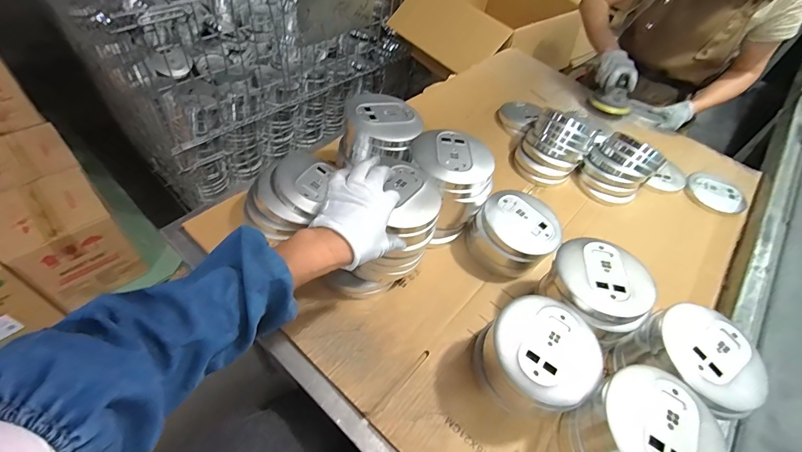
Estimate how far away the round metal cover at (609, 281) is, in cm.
53.8
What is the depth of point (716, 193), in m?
0.86
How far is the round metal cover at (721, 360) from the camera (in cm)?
47.9
